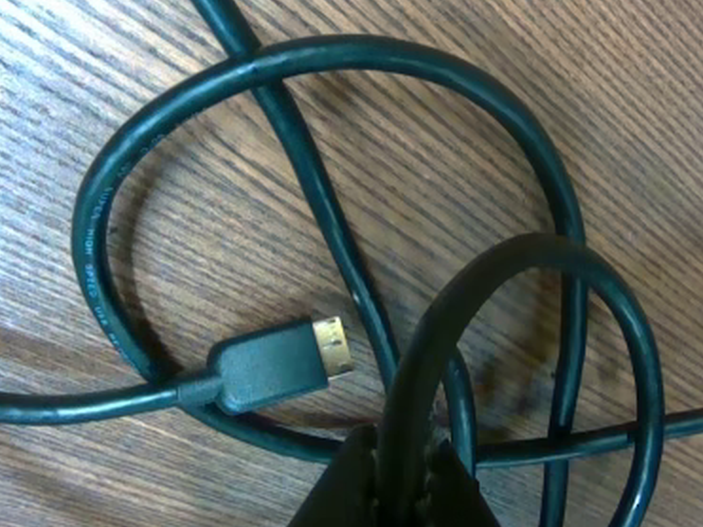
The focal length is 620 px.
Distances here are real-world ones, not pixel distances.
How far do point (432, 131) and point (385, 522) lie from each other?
0.253 ft

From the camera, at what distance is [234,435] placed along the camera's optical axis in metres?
0.137

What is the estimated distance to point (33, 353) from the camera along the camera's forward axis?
5.02 inches

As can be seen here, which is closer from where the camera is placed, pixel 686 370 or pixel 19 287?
pixel 19 287

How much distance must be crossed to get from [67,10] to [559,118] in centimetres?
9.6

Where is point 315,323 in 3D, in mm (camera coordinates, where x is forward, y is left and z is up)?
(128, 7, -12)

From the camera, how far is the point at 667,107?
0.132m

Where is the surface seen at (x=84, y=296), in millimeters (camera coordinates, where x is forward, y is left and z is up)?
(121, 50, -6)

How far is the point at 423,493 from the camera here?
0.078 metres

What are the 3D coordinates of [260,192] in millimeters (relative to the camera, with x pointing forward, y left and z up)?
(123, 18, 14)

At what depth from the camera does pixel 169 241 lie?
12.4 centimetres

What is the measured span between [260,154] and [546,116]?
0.199ft

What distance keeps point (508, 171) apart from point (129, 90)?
7.7cm

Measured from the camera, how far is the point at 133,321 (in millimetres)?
129

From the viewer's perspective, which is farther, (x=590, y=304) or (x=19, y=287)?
(x=590, y=304)

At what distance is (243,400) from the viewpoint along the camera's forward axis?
0.412 ft

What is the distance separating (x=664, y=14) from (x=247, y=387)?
0.117 meters

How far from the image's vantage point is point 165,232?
12.3 cm

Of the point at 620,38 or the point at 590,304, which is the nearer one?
the point at 620,38

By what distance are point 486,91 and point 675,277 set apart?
76mm

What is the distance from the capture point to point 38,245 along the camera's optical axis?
0.120 metres
